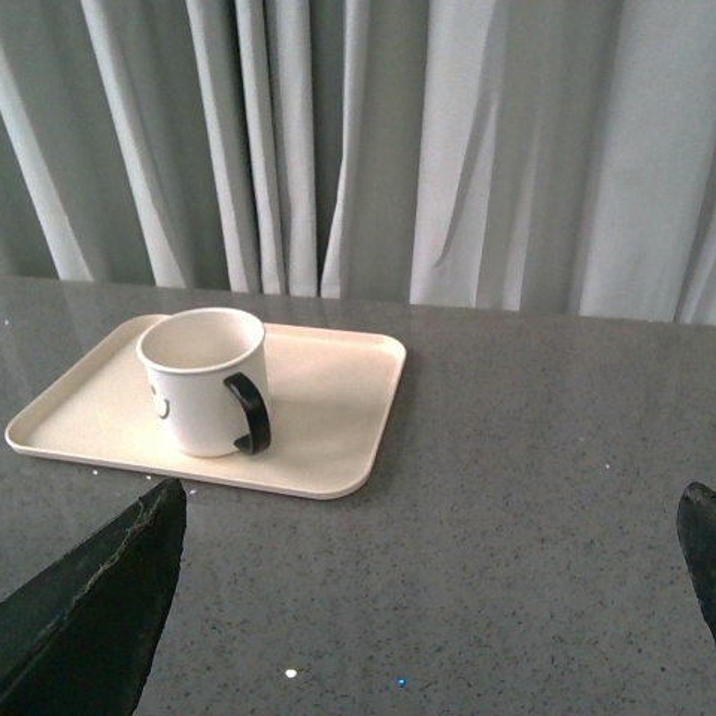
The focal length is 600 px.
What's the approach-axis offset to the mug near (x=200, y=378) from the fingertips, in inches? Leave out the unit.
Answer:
11.1
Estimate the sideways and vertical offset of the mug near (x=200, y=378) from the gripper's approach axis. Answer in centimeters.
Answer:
13.8 left / 14.8 down
